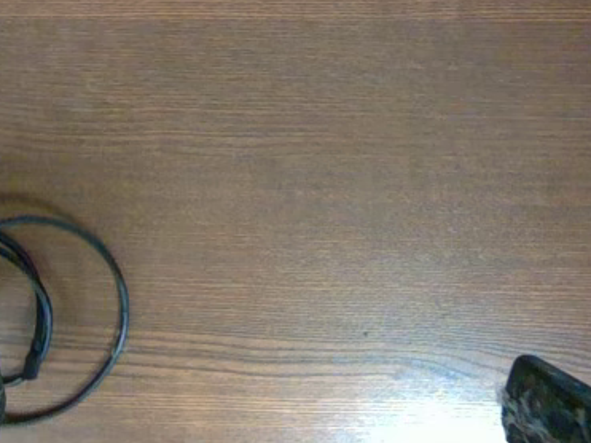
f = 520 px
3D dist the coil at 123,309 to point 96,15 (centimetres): 22.9
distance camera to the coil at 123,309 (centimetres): 39.0
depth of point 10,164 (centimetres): 38.0
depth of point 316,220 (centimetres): 40.3
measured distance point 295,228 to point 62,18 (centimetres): 24.3
